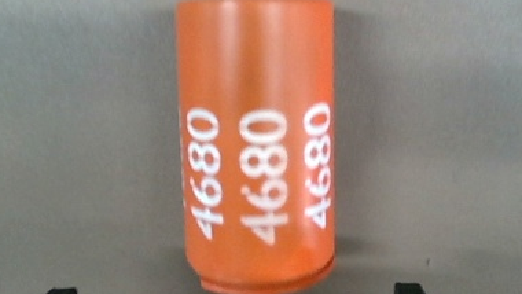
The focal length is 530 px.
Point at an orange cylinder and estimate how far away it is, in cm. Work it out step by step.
Position in the image: (256, 55)
Opposite edges: (181, 148), (332, 147)
Span in the image = √((332 - 181)² + (148 - 147)²) = 151 px
Real span ≈ 4.3 cm
Distance = focal length · real span / span in the image = 530 · 4.3 / 151 = 15.1 cm
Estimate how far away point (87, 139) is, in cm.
18.3
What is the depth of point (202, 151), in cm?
14.5
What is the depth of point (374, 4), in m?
0.172
